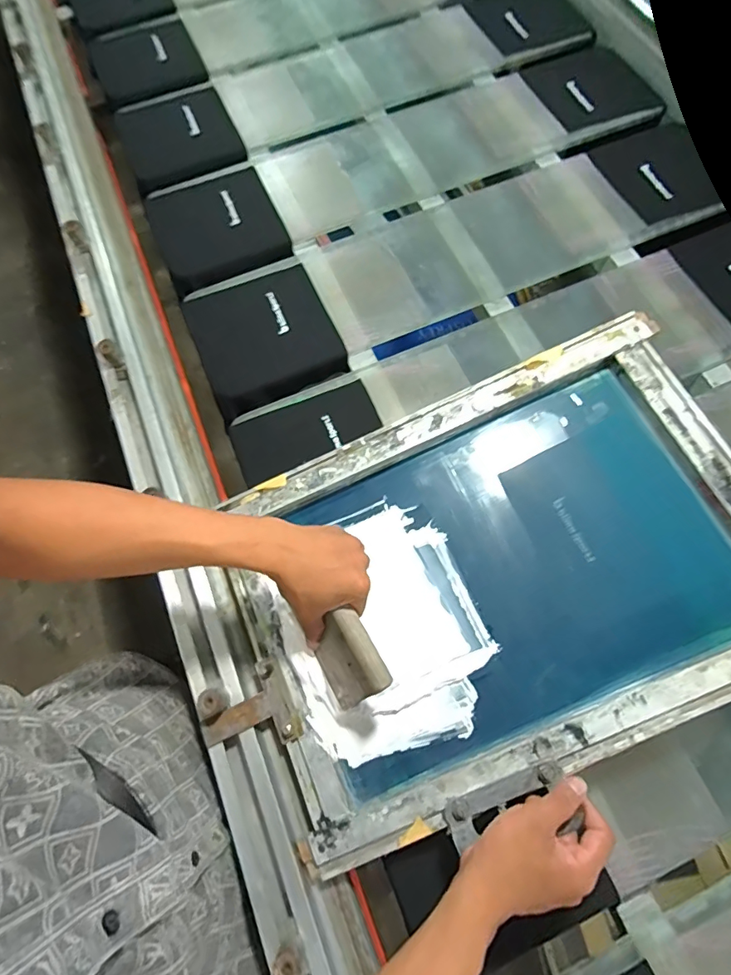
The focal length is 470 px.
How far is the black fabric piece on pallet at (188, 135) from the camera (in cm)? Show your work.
Opposite edges: (124, 154), (230, 119)
Physical size ≈ 19.4 cm
Size in the image = √((230 − 124)² + (154 − 119)²) = 112 px
Distance = focal length × physical size ÷ size in the image = 470 × 19.4 ÷ 112 = 81.4 cm
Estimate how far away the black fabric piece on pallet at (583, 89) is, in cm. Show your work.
Opposite edges: (520, 73), (662, 106)
Physical size ≈ 25.6 cm
Size in the image = √((662 − 520)² + (106 − 73)²) = 146 px
Distance = focal length × physical size ÷ size in the image = 470 × 25.6 ÷ 146 = 82.4 cm
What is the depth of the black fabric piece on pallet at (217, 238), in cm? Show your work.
Opposite edges: (157, 248), (274, 206)
Physical size ≈ 19.7 cm
Size in the image = √((274 − 157)² + (248 − 206)²) = 124 px
Distance = focal length × physical size ÷ size in the image = 470 × 19.7 ÷ 124 = 74.7 cm
